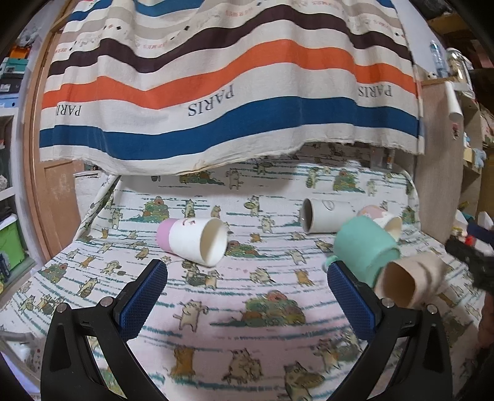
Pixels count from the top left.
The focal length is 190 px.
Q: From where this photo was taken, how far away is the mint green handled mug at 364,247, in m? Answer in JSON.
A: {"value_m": 0.22}
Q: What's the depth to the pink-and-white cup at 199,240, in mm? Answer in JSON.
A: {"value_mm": 258}
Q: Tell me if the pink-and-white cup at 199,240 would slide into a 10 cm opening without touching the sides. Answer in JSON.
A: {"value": true}
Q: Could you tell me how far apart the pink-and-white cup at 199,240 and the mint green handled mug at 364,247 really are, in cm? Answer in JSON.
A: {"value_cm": 23}
